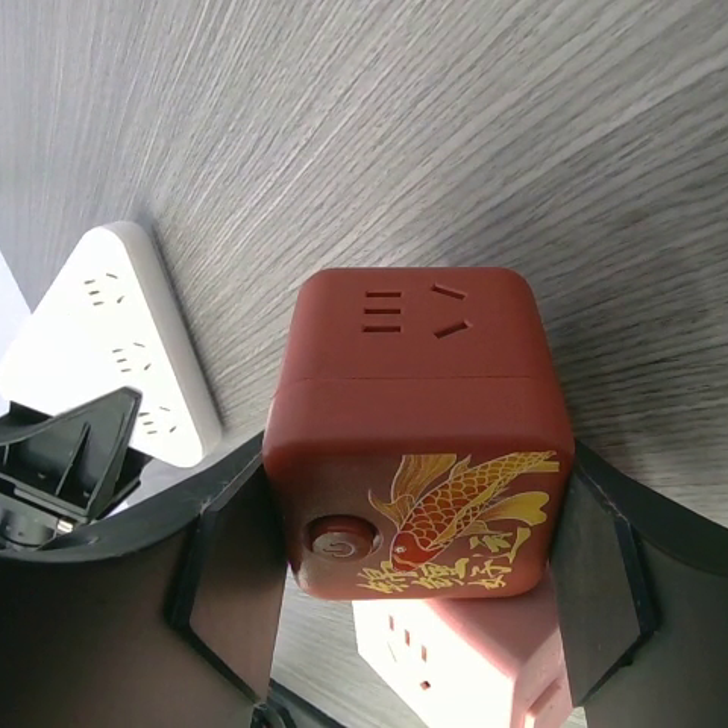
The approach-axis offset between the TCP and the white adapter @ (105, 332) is 150mm.
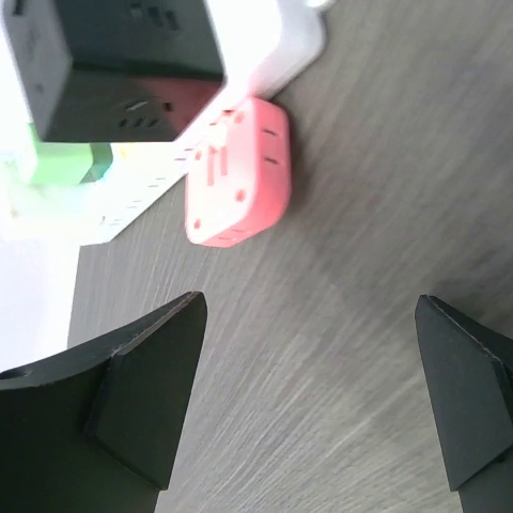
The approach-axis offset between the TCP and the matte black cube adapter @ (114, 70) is 56mm.
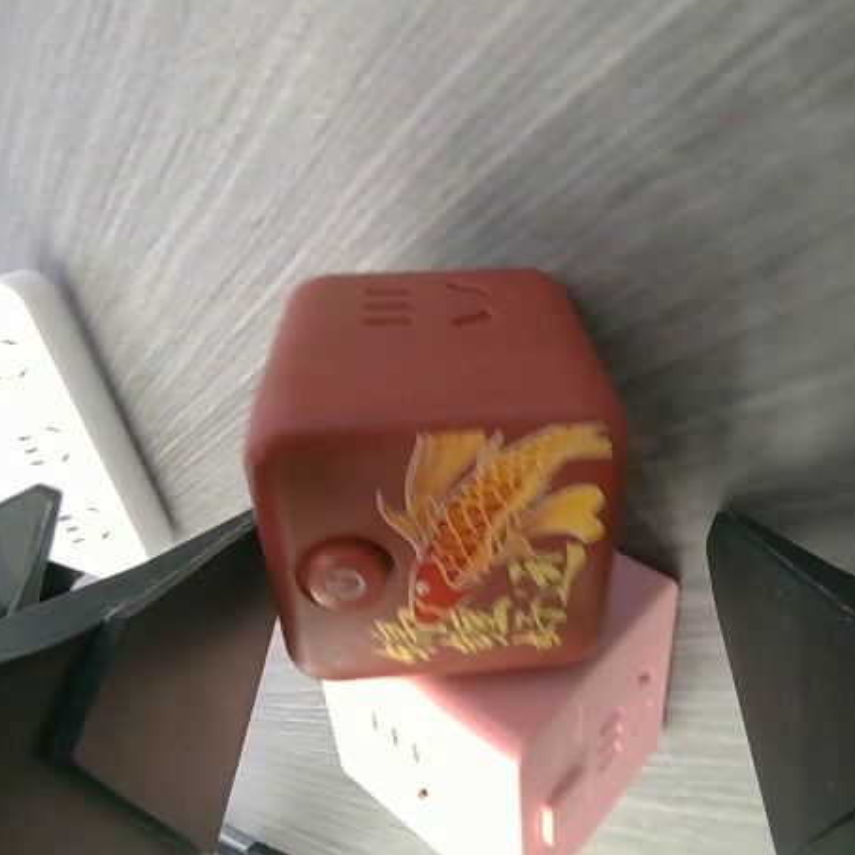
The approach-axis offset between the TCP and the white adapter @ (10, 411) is 133mm.
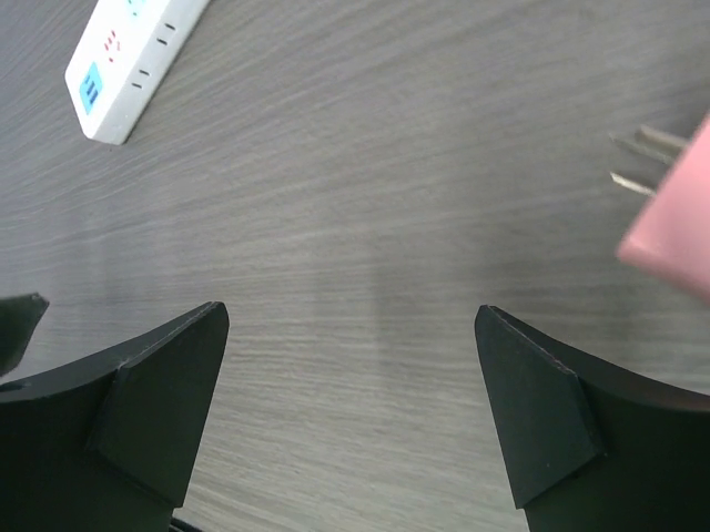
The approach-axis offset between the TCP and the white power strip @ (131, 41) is 244mm.
